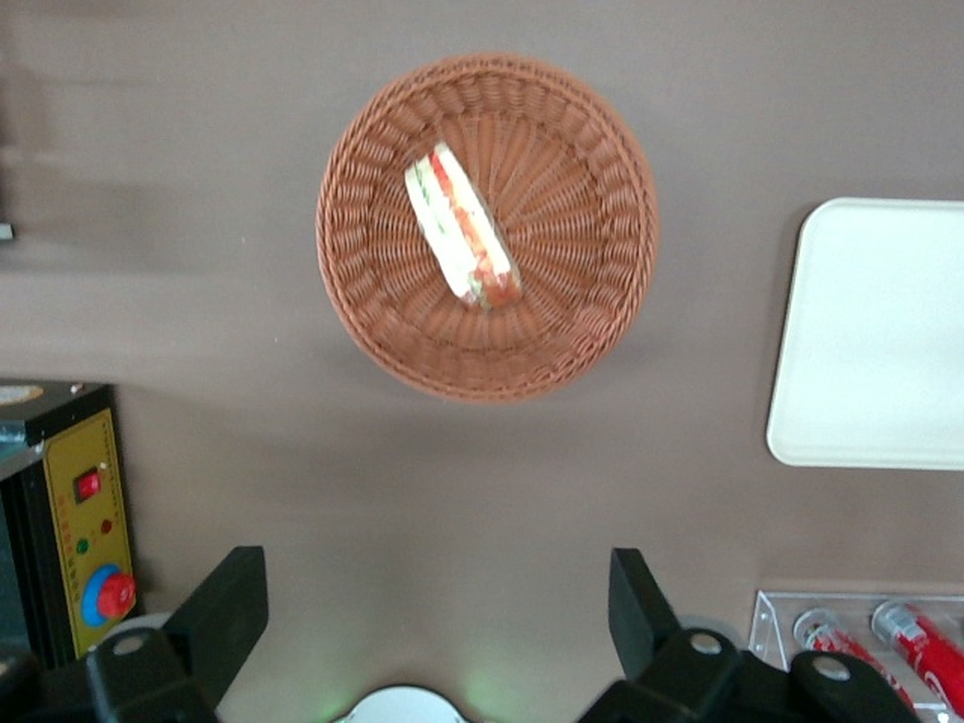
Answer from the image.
> Hey, can you tell whether the gripper is left or right of the basket at (x=580, y=303) in this picture?
left
> Is advancing the gripper 63cm enough to take its fingertips past the sandwich?
yes
